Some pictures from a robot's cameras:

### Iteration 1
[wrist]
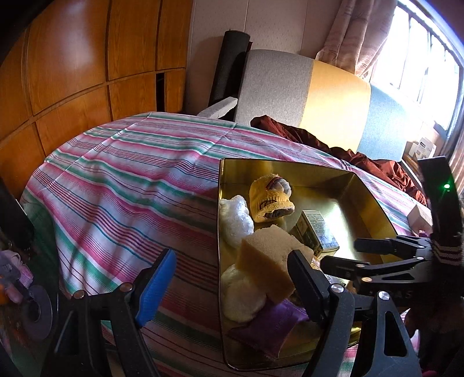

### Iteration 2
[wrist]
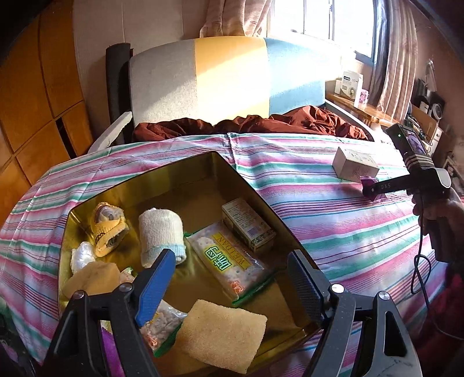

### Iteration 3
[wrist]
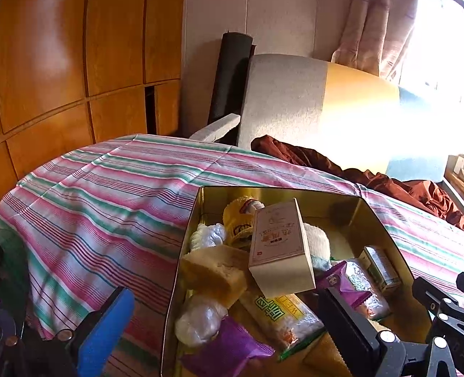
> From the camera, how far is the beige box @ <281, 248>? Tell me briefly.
About 7.1 in.
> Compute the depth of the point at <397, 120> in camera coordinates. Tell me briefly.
Estimated at 31.1 in.
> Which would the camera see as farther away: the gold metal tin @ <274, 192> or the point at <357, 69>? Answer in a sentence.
The point at <357, 69> is more distant.
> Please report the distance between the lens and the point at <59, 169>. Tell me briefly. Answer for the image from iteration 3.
Somewhere near 19.4 in.
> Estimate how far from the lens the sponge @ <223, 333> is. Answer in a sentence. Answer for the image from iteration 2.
The camera is 4.4 in from the sponge @ <223, 333>.
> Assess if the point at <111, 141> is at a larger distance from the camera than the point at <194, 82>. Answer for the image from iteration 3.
no
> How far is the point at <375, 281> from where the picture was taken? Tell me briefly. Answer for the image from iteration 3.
Close to 8.6 in.
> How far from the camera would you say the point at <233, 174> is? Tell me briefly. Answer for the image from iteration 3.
Roughly 18.7 in.
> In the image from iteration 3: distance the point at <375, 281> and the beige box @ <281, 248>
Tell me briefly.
Roughly 6.3 in.
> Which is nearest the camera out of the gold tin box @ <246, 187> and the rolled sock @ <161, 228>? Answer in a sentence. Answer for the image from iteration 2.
The rolled sock is closer to the camera.
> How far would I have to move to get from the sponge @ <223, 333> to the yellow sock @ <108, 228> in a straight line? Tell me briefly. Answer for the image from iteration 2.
Looks like 7.7 in.
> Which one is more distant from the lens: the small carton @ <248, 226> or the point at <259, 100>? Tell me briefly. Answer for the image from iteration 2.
The point at <259, 100>, by depth.
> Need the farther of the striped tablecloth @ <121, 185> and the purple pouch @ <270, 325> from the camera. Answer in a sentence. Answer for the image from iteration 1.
The striped tablecloth is the more distant one.
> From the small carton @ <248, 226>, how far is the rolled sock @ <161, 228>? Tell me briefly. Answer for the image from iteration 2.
About 3.9 in apart.
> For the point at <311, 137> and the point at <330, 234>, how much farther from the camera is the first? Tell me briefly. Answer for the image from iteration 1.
Around 13.1 in, I think.
